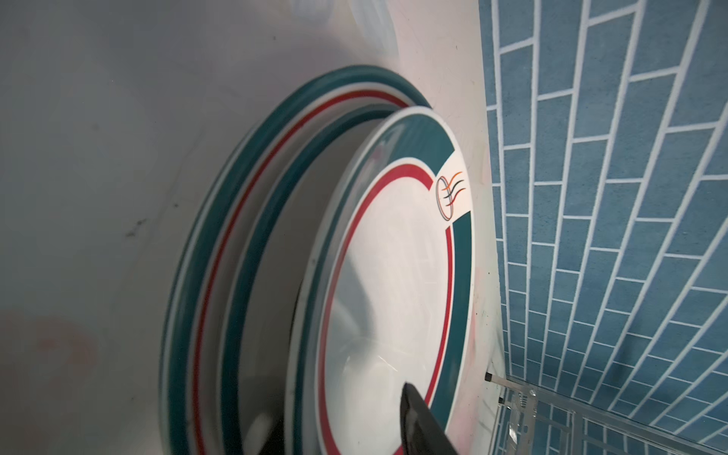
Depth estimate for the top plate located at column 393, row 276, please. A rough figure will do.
Close to 145 millimetres.
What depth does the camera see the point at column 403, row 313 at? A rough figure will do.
Roughly 154 millimetres.
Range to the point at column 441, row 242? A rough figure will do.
Around 171 millimetres.
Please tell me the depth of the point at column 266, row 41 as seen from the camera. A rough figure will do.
Roughly 92 millimetres.
